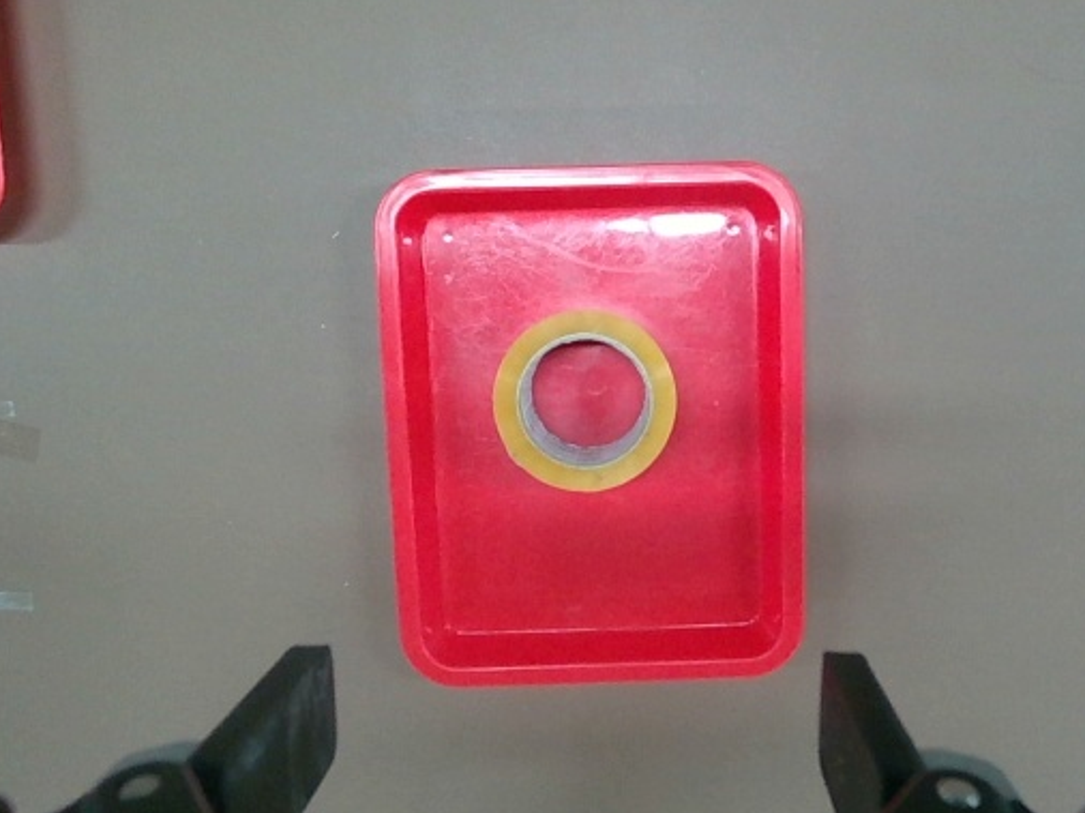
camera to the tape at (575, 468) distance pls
The depth is 50.5 centimeters.

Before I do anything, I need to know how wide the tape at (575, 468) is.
10.9 centimeters, roughly.

